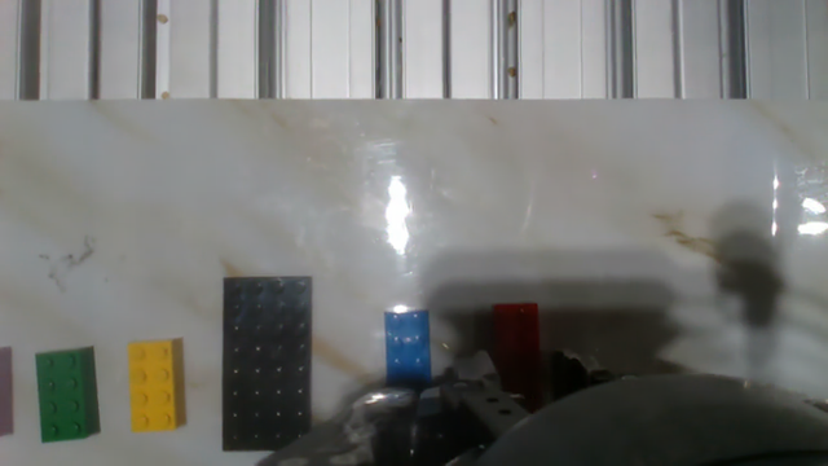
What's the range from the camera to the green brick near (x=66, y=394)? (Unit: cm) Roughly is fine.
~21 cm.
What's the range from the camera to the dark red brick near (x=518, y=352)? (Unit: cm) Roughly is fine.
~21 cm.
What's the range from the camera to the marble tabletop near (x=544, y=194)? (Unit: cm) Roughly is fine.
~23 cm.
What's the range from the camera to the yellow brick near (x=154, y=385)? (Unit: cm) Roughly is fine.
~21 cm.
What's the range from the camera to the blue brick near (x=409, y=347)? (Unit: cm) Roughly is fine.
~22 cm.
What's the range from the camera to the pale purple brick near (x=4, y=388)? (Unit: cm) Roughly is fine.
~21 cm.
